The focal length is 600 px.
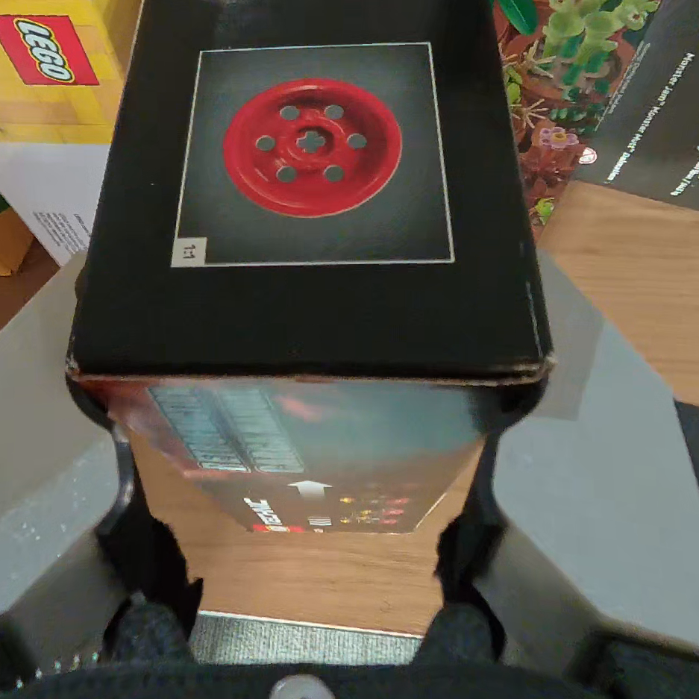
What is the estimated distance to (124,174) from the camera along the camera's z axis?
99 millimetres

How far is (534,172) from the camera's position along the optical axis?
0.236 m

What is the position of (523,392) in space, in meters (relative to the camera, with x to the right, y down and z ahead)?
(0.025, 0.005, 0.092)

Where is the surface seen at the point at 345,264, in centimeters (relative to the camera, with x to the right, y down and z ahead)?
(-0.1, -1.4, 9.3)

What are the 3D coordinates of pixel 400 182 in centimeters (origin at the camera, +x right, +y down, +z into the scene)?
(0.8, -2.9, 9.8)

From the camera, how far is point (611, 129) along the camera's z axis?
289 mm

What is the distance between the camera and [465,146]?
10.1 cm

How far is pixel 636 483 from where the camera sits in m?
0.079

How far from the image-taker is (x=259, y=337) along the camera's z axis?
0.088 m

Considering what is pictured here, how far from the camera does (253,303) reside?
0.091m

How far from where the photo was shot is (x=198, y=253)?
9.3 centimetres

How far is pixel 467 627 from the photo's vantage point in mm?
63
